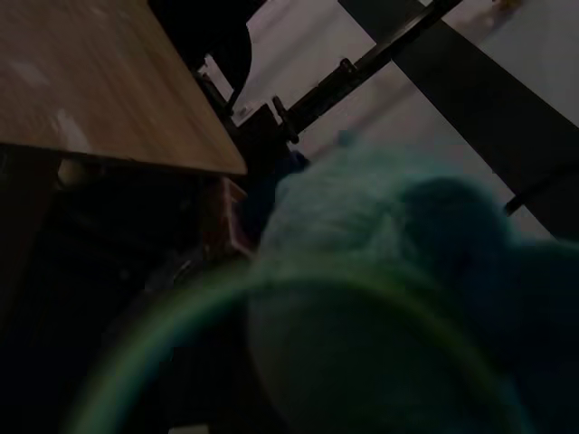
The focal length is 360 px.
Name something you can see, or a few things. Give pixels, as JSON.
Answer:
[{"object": "green ring", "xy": [164, 334]}]

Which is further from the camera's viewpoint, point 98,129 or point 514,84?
point 514,84

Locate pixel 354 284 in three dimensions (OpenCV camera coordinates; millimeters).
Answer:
(16, 16, 90)

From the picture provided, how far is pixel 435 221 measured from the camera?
96 mm

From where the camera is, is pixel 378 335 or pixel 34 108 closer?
pixel 378 335

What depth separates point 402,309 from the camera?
85mm

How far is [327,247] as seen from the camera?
109 millimetres

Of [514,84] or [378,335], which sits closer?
[378,335]

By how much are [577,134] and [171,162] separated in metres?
1.032

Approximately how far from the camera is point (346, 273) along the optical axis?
92 millimetres

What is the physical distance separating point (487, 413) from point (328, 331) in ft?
0.130

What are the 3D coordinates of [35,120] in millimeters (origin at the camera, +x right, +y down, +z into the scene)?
(-153, -60, 218)

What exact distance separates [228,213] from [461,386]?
1.179 metres

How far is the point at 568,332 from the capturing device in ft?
0.227

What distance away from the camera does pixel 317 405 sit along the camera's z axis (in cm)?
10.2

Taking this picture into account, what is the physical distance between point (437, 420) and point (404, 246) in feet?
0.136

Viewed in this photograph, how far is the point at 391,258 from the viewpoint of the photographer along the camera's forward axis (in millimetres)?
93

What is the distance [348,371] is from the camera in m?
0.092
